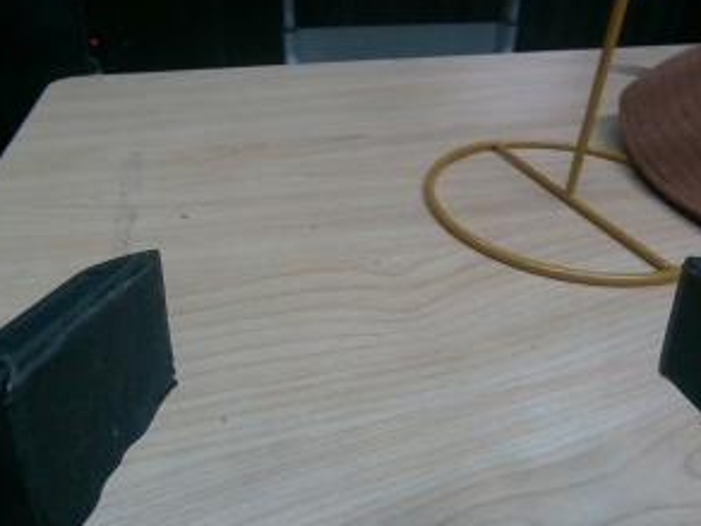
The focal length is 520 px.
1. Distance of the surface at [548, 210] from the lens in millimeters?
The camera is 286 millimeters from the surface at [548, 210].
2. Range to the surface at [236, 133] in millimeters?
About 385 millimeters from the camera.
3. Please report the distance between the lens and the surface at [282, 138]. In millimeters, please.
The surface at [282, 138] sits about 376 millimeters away.
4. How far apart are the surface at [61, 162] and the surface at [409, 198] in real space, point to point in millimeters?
About 227 millimeters apart.
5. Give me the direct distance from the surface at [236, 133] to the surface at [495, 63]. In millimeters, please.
Somewhere around 306 millimeters.
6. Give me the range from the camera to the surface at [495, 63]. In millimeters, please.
541 millimeters.
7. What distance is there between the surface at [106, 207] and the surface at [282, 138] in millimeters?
It's about 134 millimeters.
